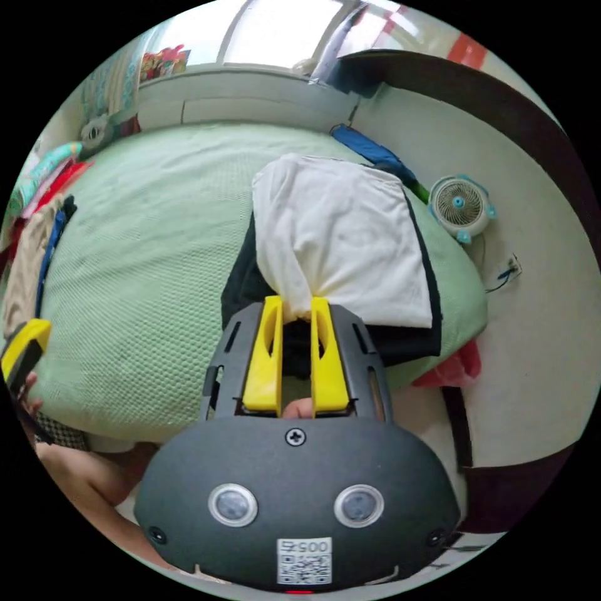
1. Tell me if point (444, 253) is farther away than point (173, 257). Return JSON.
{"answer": true}
2. How far is point (173, 257) to point (258, 277) (millimetres)? Return JSON.
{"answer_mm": 145}
3. Is it the case that point (258, 277) lies farther from the camera than point (250, 231)? Return JSON.
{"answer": false}
4. Need depth of point (387, 346) from the camera. Use millimetres. Return JSON.
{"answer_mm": 162}
5. Give me the difference in range between point (212, 175) and point (161, 263), the first being farther. Use millimetres. Return JSON.
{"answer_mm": 122}
